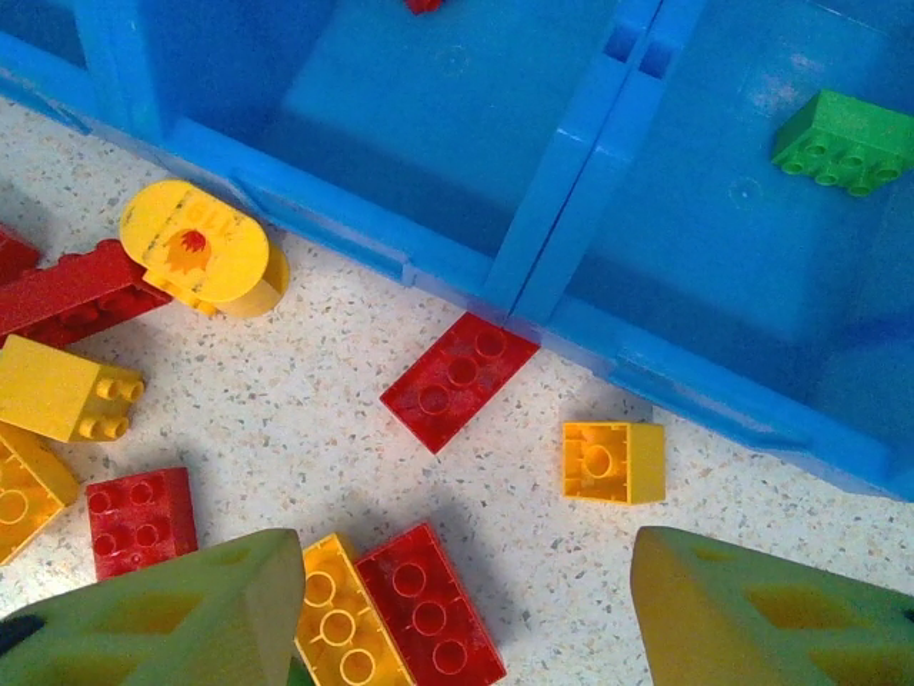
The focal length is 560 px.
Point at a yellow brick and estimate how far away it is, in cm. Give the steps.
Position in the image: (62, 396)
Edge pixels: (52, 438), (76, 356)
Span in pixels = √((76 − 52)² + (438 − 356)²) = 85 px
Real span ≈ 3.2 cm
Depth = focal length × real span ÷ span in pixels = 560 × 3.2 ÷ 85 = 21.1 cm
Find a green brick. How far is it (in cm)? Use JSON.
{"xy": [851, 143], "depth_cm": 23.4}
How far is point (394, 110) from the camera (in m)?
0.262
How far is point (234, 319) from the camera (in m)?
0.249
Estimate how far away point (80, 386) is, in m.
0.211
